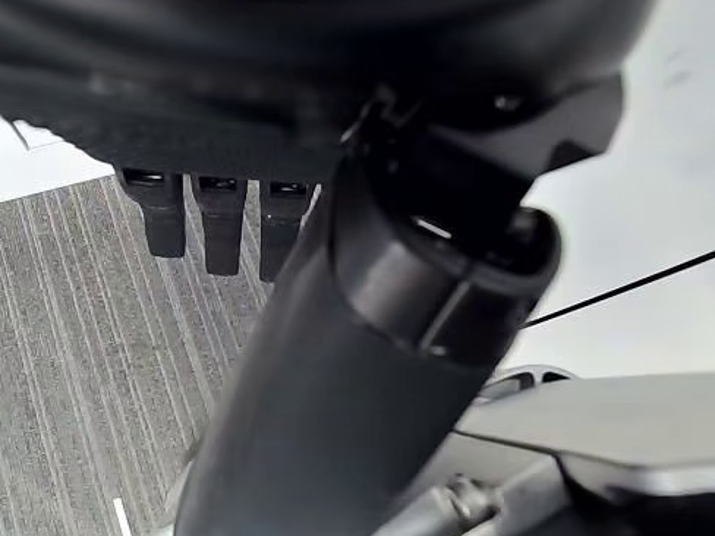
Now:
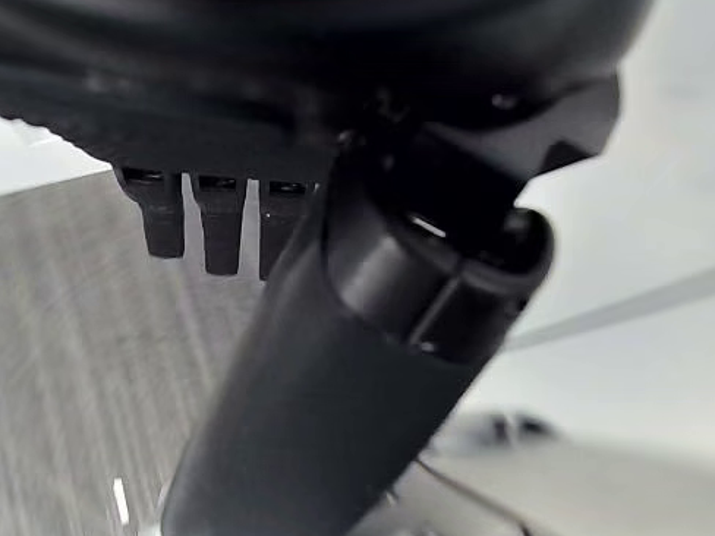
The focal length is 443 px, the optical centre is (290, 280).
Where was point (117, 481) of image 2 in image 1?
[117, 497]
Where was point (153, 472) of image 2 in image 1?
[153, 485]
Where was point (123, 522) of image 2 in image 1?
out of view
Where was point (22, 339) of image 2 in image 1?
[15, 353]
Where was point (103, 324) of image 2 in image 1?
[99, 335]
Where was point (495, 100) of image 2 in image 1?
on the gripper
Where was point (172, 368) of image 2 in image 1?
[172, 377]
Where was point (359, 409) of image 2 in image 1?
on the gripper
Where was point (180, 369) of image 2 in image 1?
[181, 378]
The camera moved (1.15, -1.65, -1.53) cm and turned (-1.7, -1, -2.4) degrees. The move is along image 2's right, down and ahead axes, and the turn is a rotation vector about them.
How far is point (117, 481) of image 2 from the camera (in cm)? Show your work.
Same point in image 1: (117, 497)
Lens distortion: small
Without the rotation = (117, 497) rotated by (1.7, 1, 2.4) degrees = (120, 472)
Disparity in y = 472 - 481 = -9 px, too small to triangulate
Depth by eye ≈ 59.2 cm
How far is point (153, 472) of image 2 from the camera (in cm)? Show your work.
Same point in image 1: (153, 485)
Lens distortion: small
Without the rotation = (153, 485) rotated by (1.7, 1, 2.4) degrees = (155, 463)
Disparity in y = 463 - 472 = -9 px, too small to triangulate
Depth by eye ≈ 59.8 cm
